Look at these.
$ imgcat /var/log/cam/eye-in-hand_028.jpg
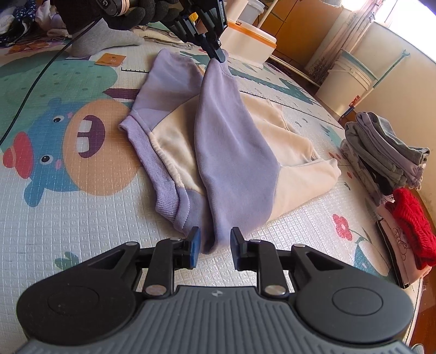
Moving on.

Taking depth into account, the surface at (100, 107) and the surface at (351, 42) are 191.7 cm apart.
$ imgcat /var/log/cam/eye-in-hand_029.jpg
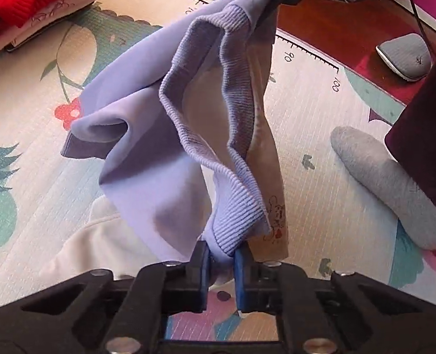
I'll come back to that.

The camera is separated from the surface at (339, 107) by 53.0 cm.
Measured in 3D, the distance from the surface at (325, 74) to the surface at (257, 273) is 53.8 cm.
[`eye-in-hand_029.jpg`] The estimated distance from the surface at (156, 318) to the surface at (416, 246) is 49.6 cm.
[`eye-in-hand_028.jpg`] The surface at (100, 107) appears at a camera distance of 24.6 cm.
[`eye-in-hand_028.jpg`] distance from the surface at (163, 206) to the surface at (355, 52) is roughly 202.1 cm
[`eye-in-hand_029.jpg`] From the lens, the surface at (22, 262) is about 30.5 cm away.
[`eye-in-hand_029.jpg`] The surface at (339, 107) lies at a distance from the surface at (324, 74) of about 7.4 cm.
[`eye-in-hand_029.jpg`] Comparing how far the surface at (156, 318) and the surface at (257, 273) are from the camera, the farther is the surface at (257, 273).
